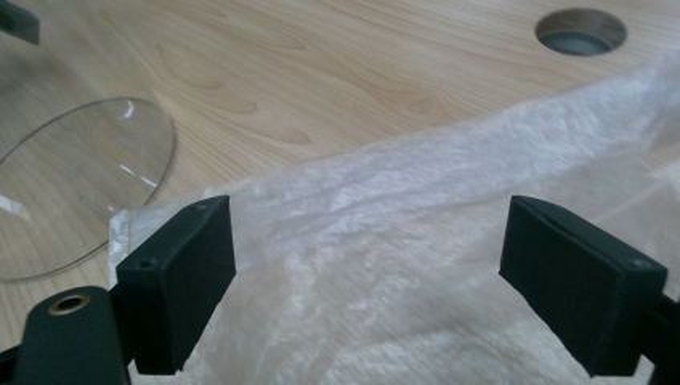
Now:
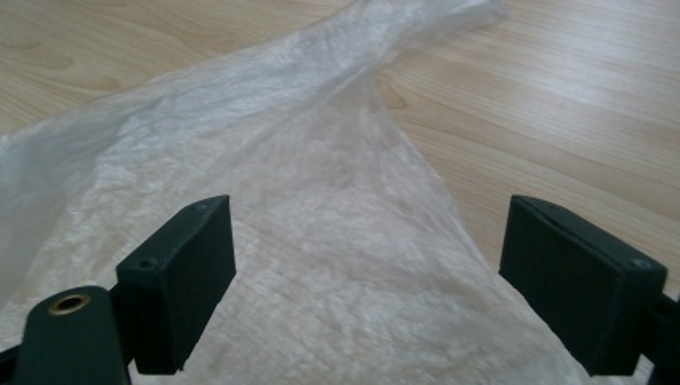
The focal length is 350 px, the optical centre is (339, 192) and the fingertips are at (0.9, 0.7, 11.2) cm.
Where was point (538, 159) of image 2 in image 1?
out of view
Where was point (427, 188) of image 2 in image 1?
out of view
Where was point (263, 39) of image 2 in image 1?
[466, 102]
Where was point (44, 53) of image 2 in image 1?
[228, 95]
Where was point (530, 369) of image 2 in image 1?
out of view
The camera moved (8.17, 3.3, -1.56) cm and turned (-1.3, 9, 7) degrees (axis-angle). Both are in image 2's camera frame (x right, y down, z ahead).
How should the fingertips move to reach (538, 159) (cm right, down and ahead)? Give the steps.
In image 1: out of view, so can't triangulate
Estimated depth ~ 15.8 cm
Right of the camera = (x - centre x) * depth / focal length = (538 - 339) * 15.8 / 350 = 9.0 cm
Down from the camera = (y - centre y) * depth / focal length = (159 - 192) * 15.8 / 350 = -1.5 cm
From the fingertips = (right, down, depth) - fingertips = (9.0, -1.5, 15.8) - (0.9, 0.7, 11.2) = (8.1, -2.2, 4.6) cm
Would closing now pinch that exact spot? no
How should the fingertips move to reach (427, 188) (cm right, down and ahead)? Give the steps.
In image 1: out of view, so can't triangulate
Estimated depth ~ 15.7 cm
Right of the camera = (x - centre x) * depth / focal length = (427 - 339) * 15.7 / 350 = 3.9 cm
Down from the camera = (y - centre y) * depth / focal length = (188 - 192) * 15.7 / 350 = -0.2 cm
From the fingertips = (right, down, depth) - fingertips = (3.9, -0.2, 15.7) - (0.9, 0.7, 11.2) = (3.0, -0.9, 4.5) cm
Would closing now pinch that exact spot? no
